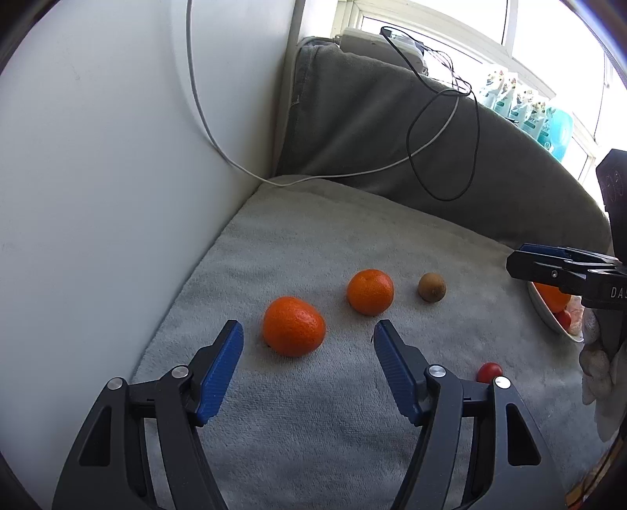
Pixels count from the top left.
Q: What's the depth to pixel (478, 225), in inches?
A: 13.4 inches or so.
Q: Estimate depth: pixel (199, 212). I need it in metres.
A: Roughly 0.180 metres.
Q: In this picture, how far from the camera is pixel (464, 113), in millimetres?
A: Close to 232 millimetres.
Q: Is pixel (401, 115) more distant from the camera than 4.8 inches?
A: Yes.
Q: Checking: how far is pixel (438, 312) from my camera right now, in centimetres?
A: I'd estimate 19.9 centimetres.
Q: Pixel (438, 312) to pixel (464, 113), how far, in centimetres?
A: Around 26.9 centimetres, point to point.
